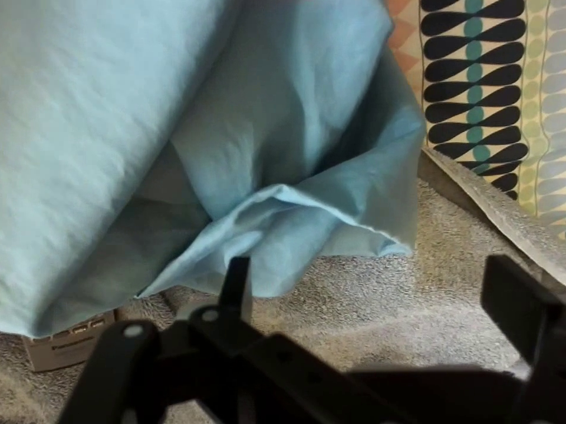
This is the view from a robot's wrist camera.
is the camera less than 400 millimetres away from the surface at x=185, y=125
yes
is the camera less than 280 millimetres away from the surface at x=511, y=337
yes
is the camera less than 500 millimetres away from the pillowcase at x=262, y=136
yes
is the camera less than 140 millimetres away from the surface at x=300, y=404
yes
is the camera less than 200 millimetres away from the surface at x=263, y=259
no
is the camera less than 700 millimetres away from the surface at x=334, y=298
yes
